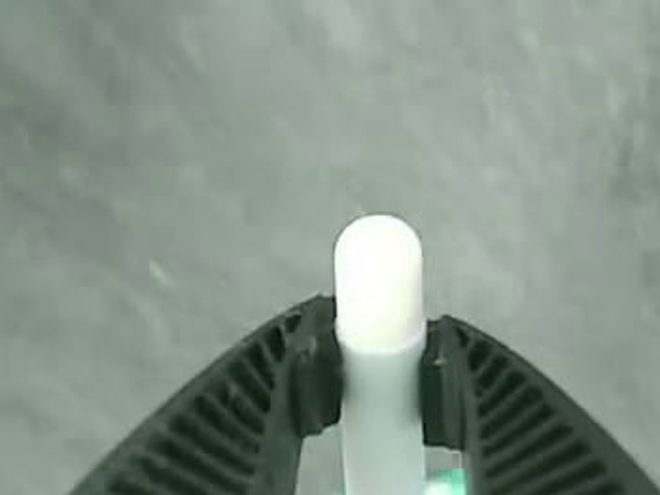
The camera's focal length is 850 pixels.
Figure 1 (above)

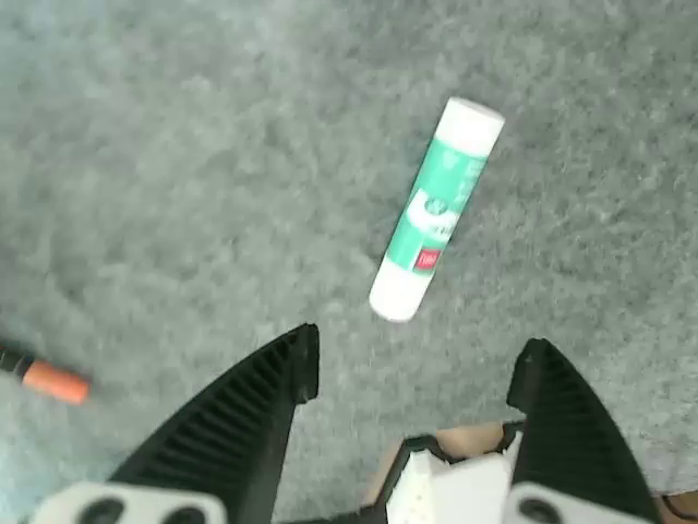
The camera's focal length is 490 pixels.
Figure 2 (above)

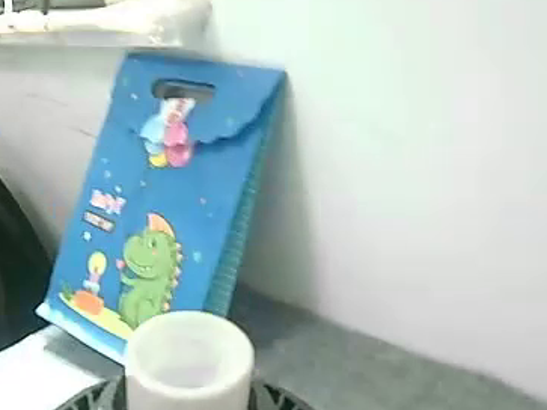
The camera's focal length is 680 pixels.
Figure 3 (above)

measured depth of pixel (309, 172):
57.3 centimeters
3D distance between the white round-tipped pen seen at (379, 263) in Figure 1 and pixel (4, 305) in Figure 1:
19.3 centimeters
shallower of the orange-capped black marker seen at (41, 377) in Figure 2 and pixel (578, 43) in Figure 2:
pixel (578, 43) in Figure 2
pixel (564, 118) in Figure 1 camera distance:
27.7 centimeters
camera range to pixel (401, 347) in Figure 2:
22.2 centimeters
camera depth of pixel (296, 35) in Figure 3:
53.5 centimeters
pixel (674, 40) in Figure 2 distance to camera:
16.3 centimeters
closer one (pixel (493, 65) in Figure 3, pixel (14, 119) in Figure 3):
pixel (493, 65) in Figure 3
